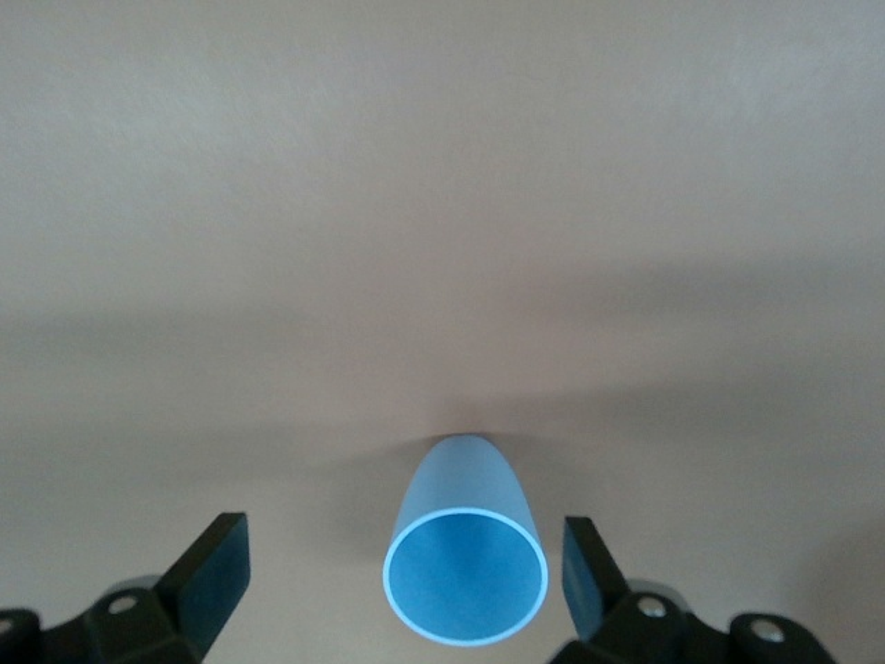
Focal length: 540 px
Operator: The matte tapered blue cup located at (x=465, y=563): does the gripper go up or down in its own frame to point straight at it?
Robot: down
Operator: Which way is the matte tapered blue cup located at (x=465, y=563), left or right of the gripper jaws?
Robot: right
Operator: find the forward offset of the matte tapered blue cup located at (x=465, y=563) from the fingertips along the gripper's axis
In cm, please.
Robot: approx. 13.4 cm
